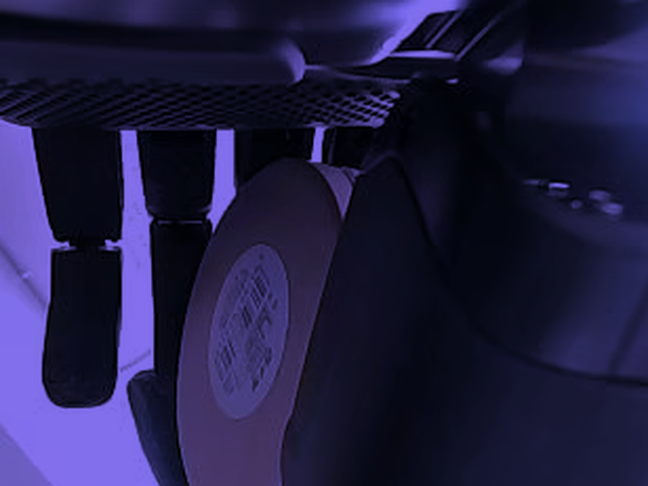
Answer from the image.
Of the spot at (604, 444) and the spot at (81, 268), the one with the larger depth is the spot at (81, 268).
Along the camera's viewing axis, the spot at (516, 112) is six centimetres out.
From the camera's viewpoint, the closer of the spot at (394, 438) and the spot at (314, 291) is the spot at (394, 438).
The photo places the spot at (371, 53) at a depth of six centimetres.
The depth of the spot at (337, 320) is eight centimetres.
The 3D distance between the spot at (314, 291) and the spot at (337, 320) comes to three centimetres.
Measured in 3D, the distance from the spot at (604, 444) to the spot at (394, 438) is two centimetres.
